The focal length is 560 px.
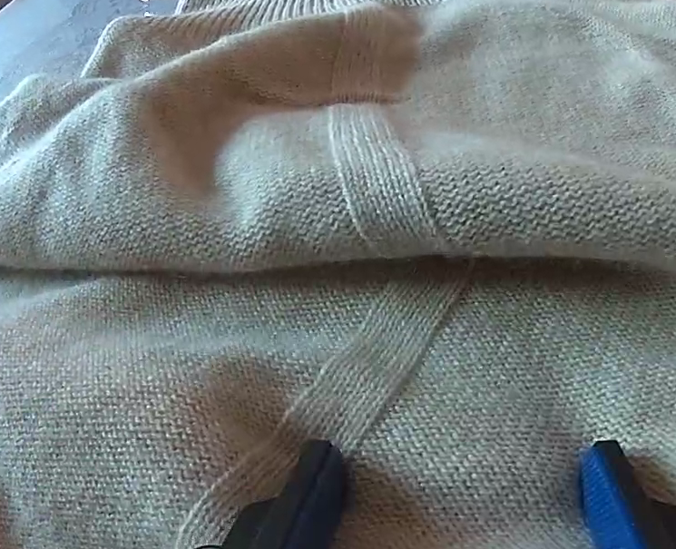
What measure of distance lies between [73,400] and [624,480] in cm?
12.8

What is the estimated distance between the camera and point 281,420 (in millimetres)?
124

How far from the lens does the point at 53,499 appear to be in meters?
0.118

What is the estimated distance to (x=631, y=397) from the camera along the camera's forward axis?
4.46 inches

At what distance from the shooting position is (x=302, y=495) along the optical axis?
0.306ft

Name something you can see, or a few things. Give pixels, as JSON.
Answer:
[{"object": "cream knit sweater", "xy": [563, 253]}]

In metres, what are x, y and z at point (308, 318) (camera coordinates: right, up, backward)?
(-0.008, -0.011, -0.143)

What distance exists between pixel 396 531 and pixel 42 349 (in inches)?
4.26

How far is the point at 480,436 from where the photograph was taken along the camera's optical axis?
116 mm

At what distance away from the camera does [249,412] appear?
124mm

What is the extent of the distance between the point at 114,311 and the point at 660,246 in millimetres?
145

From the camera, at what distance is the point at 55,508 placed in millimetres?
117

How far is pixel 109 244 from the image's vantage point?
0.156 metres

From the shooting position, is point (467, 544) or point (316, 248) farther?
point (316, 248)

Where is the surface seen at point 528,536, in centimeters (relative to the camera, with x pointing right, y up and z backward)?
(3.7, -5.4, -10.1)

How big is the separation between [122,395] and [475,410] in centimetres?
8.4

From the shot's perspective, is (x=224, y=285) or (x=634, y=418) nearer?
(x=634, y=418)
